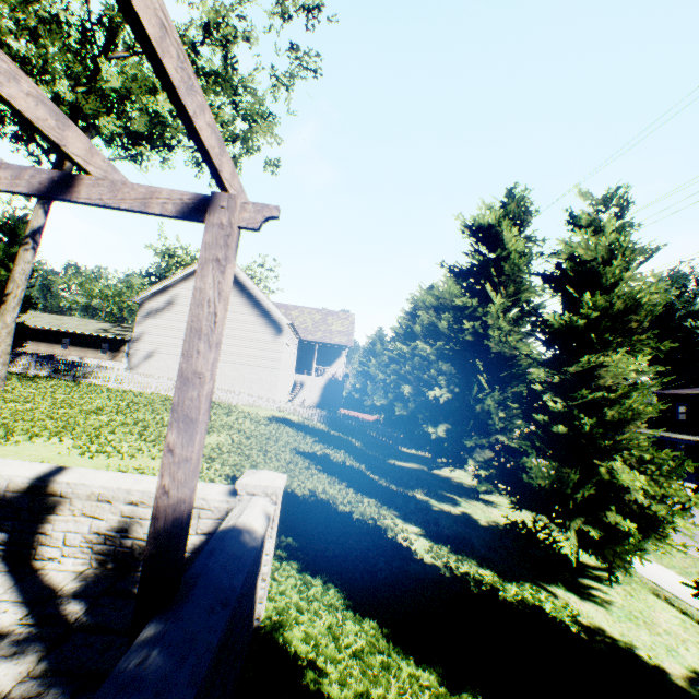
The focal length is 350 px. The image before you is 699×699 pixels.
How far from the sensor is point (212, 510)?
136 inches

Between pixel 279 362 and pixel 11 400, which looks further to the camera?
pixel 279 362

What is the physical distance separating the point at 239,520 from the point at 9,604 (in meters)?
1.87

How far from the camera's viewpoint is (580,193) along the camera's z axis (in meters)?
9.01

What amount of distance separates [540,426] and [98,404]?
1553 cm

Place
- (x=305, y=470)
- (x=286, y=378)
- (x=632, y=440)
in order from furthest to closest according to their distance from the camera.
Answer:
(x=286, y=378) > (x=305, y=470) > (x=632, y=440)

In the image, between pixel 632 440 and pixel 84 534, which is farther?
pixel 632 440

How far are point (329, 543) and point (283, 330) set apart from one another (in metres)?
19.4

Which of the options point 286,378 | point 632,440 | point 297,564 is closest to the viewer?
point 297,564

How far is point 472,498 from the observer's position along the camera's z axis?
1287 centimetres

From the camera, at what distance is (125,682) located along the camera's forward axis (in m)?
1.32

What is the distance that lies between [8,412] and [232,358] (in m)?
14.6

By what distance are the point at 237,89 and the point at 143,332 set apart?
53.5ft

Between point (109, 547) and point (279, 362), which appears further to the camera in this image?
point (279, 362)

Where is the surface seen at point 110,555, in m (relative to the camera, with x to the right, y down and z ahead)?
(-2.29, 1.98, 3.36)

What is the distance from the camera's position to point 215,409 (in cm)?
1827

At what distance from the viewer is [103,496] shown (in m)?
3.40

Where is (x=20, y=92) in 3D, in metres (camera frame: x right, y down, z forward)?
(-1.44, -1.12, 1.53)

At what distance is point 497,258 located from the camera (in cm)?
1312

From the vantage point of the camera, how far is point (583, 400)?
749 centimetres

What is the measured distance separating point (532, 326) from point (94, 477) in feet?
30.3

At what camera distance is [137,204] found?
2029 mm

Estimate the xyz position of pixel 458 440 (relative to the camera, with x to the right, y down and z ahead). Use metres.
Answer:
(3.88, 3.26, 12.49)
